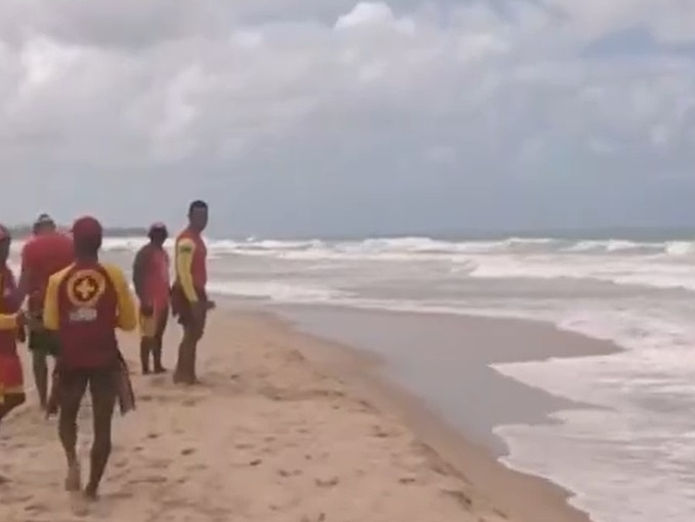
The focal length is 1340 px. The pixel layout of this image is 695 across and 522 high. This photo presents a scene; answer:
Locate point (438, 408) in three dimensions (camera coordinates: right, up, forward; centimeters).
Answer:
(83, -135, 1215)

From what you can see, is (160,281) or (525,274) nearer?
(160,281)

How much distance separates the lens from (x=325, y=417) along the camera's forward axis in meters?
10.6

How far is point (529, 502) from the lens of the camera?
799 cm

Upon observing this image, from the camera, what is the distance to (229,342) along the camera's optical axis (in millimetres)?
17076

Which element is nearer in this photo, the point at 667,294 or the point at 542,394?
the point at 542,394

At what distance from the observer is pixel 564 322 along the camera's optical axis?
20.6 metres

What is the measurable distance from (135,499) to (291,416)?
306 centimetres

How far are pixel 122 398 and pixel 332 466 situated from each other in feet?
5.14

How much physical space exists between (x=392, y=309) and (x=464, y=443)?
572 inches

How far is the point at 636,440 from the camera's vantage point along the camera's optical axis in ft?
32.4

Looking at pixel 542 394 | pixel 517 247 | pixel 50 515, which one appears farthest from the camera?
pixel 517 247

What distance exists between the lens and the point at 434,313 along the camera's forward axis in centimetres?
2333

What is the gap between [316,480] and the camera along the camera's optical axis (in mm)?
8166

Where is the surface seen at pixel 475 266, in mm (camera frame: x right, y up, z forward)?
(4435, -177, 46365)

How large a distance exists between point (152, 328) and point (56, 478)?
4.48 meters

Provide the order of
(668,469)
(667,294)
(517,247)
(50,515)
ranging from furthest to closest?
(517,247) → (667,294) → (668,469) → (50,515)

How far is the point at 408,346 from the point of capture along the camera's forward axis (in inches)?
693

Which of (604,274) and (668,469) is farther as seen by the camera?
(604,274)

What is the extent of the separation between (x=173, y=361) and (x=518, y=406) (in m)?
4.51

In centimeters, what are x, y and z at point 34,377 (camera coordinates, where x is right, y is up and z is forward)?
(-274, -103, 1183)

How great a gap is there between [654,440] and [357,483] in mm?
2848

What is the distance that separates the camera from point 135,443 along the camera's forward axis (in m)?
9.46
